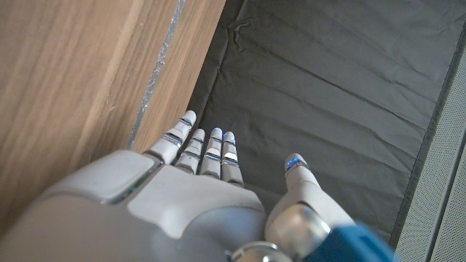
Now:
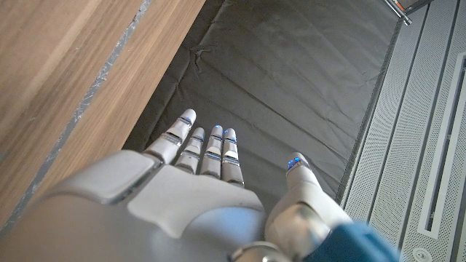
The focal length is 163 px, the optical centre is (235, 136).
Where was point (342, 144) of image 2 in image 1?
[417, 110]
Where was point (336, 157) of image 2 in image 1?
[409, 127]
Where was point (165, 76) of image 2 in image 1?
[206, 60]
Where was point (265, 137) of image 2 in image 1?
[318, 112]
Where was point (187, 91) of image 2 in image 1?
[229, 73]
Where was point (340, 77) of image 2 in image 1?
[410, 25]
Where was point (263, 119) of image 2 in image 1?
[314, 92]
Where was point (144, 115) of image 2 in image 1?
[191, 104]
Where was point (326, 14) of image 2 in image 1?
out of view
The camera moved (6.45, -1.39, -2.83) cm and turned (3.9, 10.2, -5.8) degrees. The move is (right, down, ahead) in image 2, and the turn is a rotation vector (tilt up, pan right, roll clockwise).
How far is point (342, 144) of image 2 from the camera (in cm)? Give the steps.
Same point in image 1: (417, 110)
Lens distortion: small
With the camera's turn undone = (417, 110) rotated by (-3.9, -10.2, 5.8) degrees = (362, 139)
Parallax in x = 362 - 342 = 20 px
Pixels from centre = 362 - 235 = 127 px
Depth = (focal length * move right - pixels from centre * move ahead) / parallax = (163 * 6.45 - 127 * (-2.83)) / 20 = (1051.35 - (-359.41)) / 20 = 1410.76 / 20 = 70.5 cm
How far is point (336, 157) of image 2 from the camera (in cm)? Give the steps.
Same point in image 1: (409, 127)
Lens distortion: small
With the camera's turn undone = (409, 127) rotated by (-3.9, -10.2, 5.8) degrees = (356, 152)
Parallax in x = 356 - 336 = 20 px
Pixels from centre = 356 - 235 = 121 px
Depth = (focal length * move right - pixels from centre * move ahead) / parallax = (163 * 6.45 - 121 * (-2.83)) / 20 = (1051.35 - (-342.43)) / 20 = 1393.78 / 20 = 69.7 cm
